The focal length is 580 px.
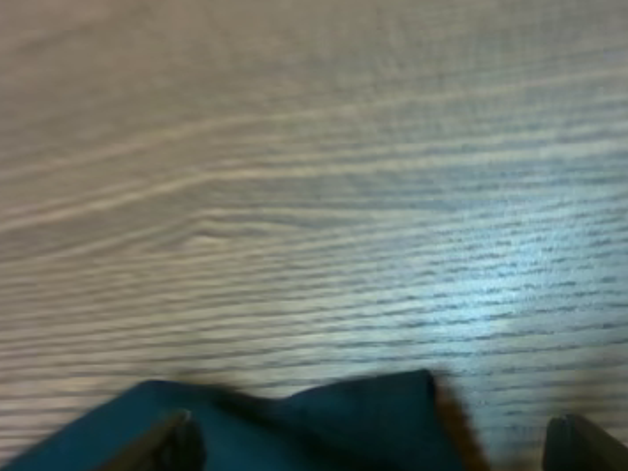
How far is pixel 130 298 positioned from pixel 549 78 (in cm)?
16.0

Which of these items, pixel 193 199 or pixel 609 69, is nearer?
pixel 609 69

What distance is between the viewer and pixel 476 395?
162 mm

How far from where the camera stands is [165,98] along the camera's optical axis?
0.22 meters

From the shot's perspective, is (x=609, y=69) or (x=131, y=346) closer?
(x=609, y=69)

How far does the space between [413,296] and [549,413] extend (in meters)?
0.05

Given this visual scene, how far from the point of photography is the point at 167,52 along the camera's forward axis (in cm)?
22.8

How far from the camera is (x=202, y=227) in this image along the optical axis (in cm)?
20.7

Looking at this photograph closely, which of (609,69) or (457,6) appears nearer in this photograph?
(609,69)

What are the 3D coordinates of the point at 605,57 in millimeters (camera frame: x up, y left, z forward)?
(54, -89, 166)

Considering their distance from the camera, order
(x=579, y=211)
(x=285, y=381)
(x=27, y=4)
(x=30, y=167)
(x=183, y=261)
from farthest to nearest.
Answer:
1. (x=27, y=4)
2. (x=30, y=167)
3. (x=183, y=261)
4. (x=285, y=381)
5. (x=579, y=211)

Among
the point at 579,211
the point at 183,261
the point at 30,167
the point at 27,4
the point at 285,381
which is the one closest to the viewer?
the point at 579,211

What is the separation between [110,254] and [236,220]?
5.2 centimetres

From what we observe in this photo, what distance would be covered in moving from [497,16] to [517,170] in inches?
2.09

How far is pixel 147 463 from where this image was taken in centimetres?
7.7

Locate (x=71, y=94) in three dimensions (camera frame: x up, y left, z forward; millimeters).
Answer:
(57, 97, 242)

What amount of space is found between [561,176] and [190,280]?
12.7cm

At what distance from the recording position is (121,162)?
226mm

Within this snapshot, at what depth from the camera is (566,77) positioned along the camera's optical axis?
0.556 ft

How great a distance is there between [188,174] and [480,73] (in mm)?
108

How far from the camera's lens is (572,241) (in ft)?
0.52

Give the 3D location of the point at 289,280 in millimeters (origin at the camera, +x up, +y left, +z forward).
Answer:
(-15, 8, 190)

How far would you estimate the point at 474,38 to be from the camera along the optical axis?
7.21 inches
